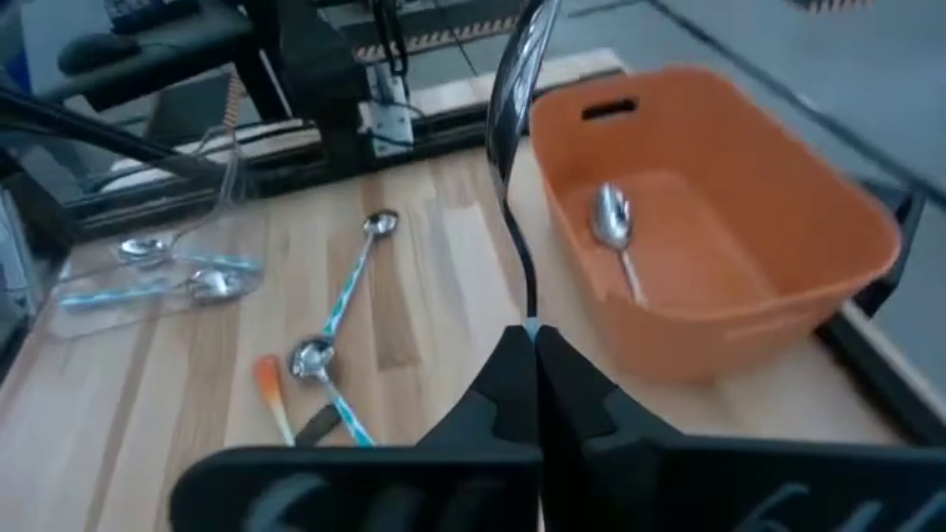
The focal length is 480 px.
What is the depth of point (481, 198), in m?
0.549
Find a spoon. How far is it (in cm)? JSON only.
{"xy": [612, 223], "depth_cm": 46.8}
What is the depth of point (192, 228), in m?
0.576
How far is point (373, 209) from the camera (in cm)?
56.1
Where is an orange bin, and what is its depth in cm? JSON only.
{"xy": [763, 241], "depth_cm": 41.0}
